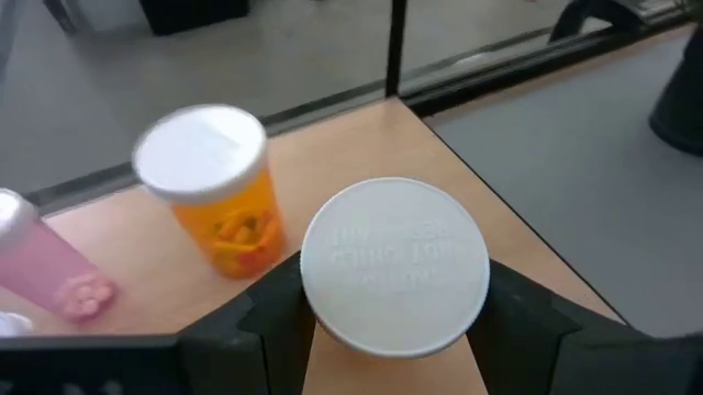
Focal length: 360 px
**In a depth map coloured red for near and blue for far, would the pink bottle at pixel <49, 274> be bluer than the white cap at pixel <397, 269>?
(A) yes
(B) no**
A

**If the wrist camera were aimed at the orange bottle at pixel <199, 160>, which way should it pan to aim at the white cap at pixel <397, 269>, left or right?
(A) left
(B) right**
B

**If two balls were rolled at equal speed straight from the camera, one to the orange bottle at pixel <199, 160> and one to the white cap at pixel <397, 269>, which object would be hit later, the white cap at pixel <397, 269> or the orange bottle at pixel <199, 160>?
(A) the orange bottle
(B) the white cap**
A

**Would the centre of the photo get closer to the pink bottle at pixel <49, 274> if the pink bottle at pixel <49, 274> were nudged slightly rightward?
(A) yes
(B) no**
A

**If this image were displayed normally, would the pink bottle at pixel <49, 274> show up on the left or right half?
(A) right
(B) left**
B

